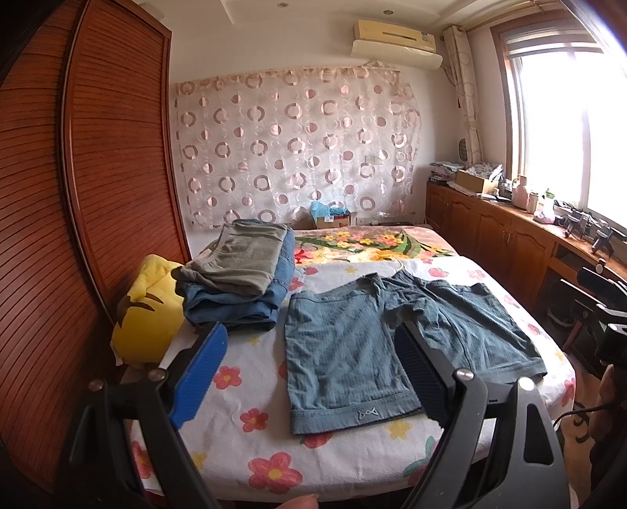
Input: If you stretched a string from the point at 228,153 straight to the point at 216,334, how long would it be (metres)? A rough figure will do. Tell me briefly.
Output: 2.2 m or so.
Input: The point at 432,321 — depth (metres)? A rough figure will do. Tell me briefly.
Output: Approximately 0.4 m.
Input: As seen in the photo, which lies farther from the camera: the point at 253,420 or the point at 250,123? Tell me briefly.
Output: The point at 250,123.
Input: So how far away from us is the point at 397,169 in this picture (metres)? A rough figure will do. Tell me briefly.
Output: Roughly 2.0 m from the viewpoint.
Input: How far apart are the point at 432,321 and the point at 253,420 in real space, point to point (metres)? A rough figure will do. Tell me briefly.
Output: The distance is about 0.3 m.
